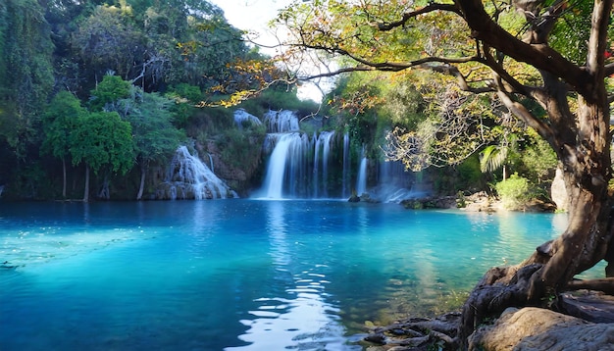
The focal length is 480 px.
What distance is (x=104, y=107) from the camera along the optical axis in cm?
2738

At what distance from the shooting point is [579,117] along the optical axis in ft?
13.7

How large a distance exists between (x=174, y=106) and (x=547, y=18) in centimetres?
2927

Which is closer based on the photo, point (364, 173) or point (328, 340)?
point (328, 340)

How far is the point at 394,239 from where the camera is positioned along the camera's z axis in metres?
12.8

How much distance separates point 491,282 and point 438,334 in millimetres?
1039

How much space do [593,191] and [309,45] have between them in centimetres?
321

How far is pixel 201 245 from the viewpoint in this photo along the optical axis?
11734 mm

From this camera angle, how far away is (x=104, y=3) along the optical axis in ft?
113

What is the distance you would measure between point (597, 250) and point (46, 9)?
3572 cm

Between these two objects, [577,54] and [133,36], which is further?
[133,36]

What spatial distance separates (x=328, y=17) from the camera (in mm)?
5984

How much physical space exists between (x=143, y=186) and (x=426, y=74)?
20343 mm

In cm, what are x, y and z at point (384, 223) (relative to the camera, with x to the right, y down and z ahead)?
(270, 164, 1664)

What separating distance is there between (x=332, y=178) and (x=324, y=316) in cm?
2440

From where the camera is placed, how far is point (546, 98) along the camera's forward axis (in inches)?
178

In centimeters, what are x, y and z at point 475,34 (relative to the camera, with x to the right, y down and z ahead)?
(126, -106, 362)

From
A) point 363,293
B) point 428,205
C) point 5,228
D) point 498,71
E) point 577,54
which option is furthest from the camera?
point 428,205

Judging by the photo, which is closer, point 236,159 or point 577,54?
point 577,54

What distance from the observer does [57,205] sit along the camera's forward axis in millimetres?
24250

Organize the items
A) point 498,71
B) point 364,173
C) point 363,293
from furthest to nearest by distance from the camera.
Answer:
1. point 364,173
2. point 363,293
3. point 498,71

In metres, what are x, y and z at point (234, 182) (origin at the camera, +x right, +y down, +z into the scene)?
(-4.75, 0.48, 31.69)

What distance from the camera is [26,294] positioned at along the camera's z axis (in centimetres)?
715
